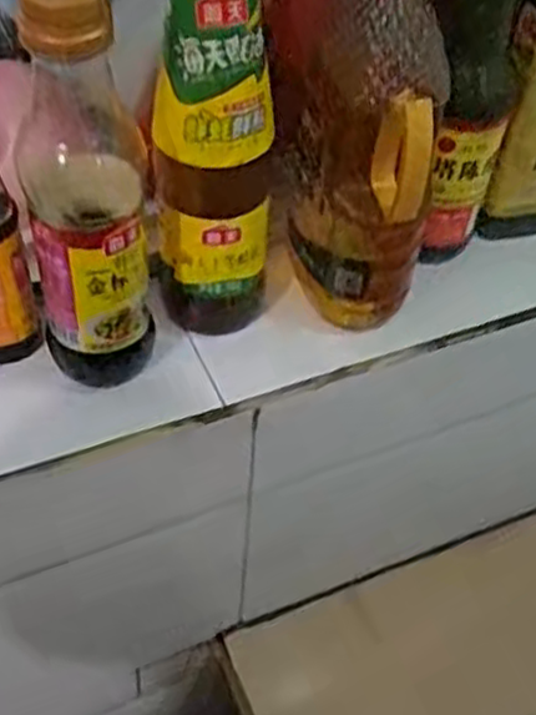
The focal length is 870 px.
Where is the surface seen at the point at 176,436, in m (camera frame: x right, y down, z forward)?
(-0.056, 0.048, 0.531)

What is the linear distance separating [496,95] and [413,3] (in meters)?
0.125

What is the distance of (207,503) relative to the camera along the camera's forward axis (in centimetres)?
60.9

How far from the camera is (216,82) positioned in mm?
428

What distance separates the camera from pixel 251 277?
1.757 feet

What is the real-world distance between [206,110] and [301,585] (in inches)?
19.09

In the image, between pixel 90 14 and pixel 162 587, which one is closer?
pixel 90 14

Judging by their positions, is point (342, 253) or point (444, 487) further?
point (444, 487)

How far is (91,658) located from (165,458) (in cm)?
27.8

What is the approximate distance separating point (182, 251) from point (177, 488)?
0.544 feet

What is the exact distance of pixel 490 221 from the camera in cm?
62.1

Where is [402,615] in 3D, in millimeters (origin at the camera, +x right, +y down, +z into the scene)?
(125, 241, 807)

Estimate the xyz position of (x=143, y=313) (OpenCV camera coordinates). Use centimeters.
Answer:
(-7.2, -2.5, 50.8)

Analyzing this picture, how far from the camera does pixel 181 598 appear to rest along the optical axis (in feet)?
2.333

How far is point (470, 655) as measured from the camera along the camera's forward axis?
797 millimetres

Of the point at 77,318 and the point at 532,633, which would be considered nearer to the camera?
the point at 77,318

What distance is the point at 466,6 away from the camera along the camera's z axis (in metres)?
0.503

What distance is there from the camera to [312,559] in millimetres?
757

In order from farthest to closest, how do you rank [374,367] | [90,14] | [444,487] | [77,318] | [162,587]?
1. [444,487]
2. [162,587]
3. [374,367]
4. [77,318]
5. [90,14]

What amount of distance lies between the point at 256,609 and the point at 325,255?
0.392 metres

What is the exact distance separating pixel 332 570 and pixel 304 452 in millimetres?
224

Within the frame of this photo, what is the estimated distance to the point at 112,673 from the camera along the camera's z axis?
0.751 meters

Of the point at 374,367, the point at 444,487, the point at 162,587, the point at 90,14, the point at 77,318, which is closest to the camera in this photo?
the point at 90,14
